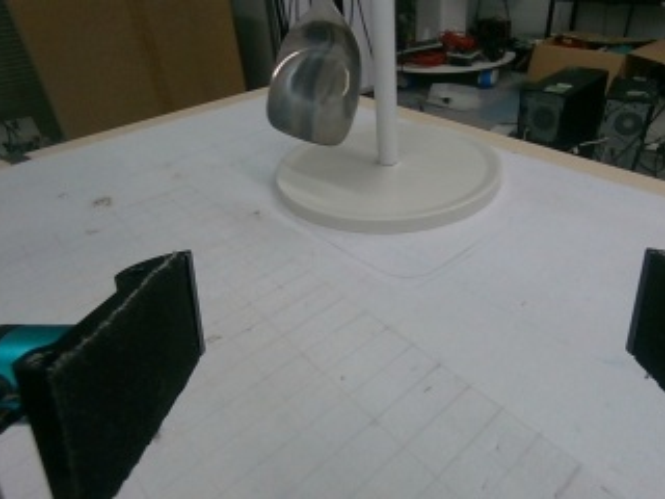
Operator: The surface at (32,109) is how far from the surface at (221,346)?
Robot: roughly 2.727m
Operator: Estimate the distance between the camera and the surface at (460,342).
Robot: roughly 0.245m
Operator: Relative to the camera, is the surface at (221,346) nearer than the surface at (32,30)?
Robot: yes
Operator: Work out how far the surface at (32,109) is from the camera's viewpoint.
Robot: roughly 2.422m
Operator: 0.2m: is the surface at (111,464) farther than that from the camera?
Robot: no
